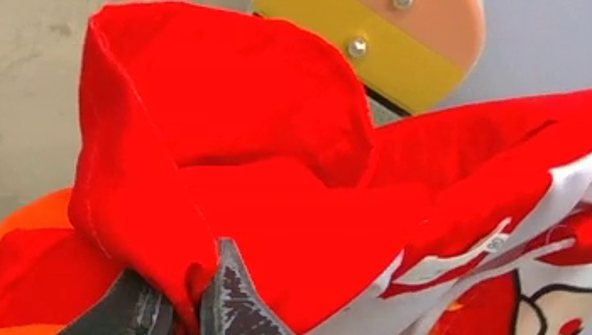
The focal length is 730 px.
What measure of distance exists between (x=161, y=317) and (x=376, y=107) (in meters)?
0.708

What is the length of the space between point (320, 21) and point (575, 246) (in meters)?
0.502

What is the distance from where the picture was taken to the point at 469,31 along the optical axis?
72.0 cm

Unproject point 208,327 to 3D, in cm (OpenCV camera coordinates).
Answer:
(-1.2, 2.1, 9.6)

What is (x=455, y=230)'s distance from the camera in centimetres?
22.9

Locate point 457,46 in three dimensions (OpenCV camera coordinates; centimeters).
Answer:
(15.9, -12.1, 73.5)

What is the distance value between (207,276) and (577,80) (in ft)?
2.525

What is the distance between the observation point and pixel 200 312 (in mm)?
104

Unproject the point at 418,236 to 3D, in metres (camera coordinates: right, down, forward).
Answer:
(0.036, 0.020, 0.219)

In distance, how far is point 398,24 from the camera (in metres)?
0.727

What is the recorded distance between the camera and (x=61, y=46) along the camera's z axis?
717 millimetres

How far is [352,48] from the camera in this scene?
749 mm

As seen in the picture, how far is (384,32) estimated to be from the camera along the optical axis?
73.9cm

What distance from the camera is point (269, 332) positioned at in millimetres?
93

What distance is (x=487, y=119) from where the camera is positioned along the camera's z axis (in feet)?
0.904

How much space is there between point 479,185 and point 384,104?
565 millimetres
